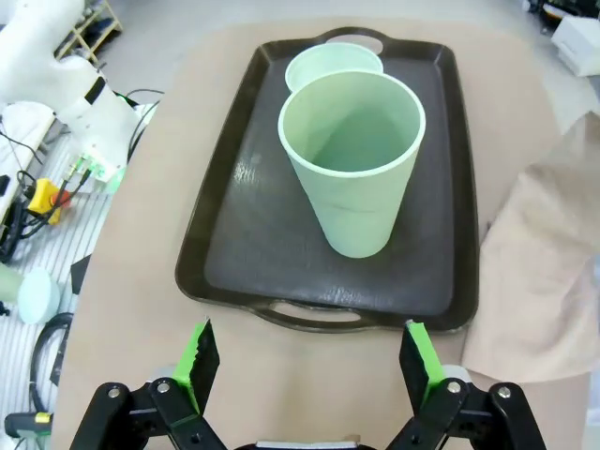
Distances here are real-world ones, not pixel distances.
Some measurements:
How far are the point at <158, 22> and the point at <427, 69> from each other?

approx. 287.9 cm

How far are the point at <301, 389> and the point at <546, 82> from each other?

approx. 202.7 cm

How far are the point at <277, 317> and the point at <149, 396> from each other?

approx. 22.3 cm

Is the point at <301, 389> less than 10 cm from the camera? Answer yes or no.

no

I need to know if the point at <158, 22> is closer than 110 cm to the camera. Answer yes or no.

no

